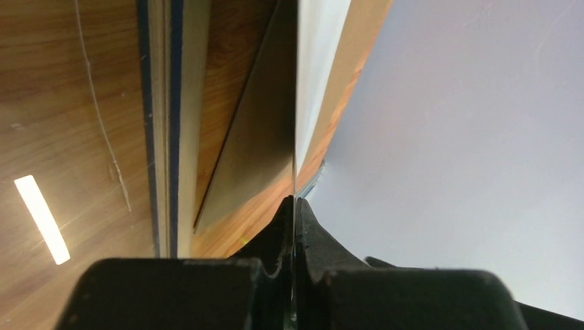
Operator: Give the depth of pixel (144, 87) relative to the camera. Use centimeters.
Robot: 14 cm
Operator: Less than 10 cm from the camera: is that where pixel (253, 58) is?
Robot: no
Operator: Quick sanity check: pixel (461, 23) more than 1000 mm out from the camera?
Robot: no
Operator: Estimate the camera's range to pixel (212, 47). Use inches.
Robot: 7 in
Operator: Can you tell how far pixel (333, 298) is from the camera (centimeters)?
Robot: 3 cm
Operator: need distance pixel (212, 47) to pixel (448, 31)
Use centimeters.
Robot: 48 cm
